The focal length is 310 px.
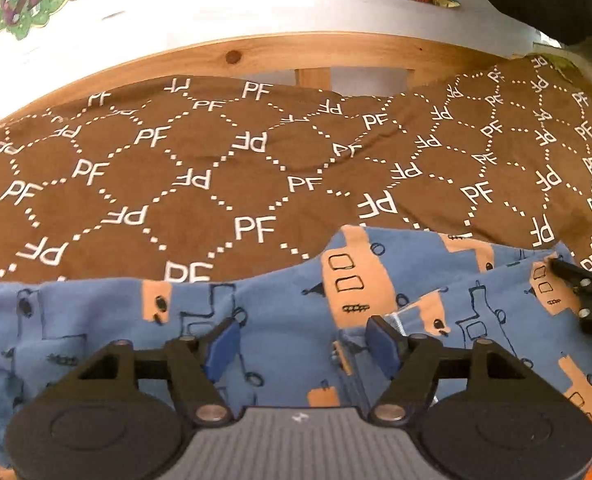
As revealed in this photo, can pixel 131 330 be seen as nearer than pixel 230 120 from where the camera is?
Yes

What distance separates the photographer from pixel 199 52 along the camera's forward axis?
12.35 inches

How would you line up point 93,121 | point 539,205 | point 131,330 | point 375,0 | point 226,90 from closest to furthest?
point 131,330
point 539,205
point 93,121
point 226,90
point 375,0

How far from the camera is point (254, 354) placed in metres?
0.151

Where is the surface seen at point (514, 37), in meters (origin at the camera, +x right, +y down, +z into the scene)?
(0.495, -0.470, 0.438)

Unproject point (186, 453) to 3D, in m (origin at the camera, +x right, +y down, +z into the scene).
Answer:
(-0.021, 0.040, 0.045)

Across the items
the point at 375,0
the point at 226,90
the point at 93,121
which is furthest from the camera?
the point at 375,0

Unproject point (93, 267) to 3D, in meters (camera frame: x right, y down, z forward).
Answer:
(-0.125, 0.016, 0.157)

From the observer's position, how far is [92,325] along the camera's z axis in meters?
0.114

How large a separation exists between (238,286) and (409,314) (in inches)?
3.95

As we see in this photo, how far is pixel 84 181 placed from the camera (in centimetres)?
21.0

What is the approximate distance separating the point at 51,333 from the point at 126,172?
0.552 feet

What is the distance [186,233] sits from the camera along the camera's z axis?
0.211 meters

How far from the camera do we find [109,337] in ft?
0.390

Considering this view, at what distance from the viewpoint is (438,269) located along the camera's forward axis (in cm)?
18.4

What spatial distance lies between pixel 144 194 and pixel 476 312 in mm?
258

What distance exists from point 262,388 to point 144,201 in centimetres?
16.6

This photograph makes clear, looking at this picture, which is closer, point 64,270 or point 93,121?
point 64,270

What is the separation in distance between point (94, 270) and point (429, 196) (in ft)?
0.834

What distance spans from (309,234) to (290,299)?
73 millimetres

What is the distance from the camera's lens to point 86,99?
0.928 feet

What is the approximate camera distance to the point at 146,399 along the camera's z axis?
58mm

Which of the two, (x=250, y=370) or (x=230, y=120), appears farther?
(x=230, y=120)
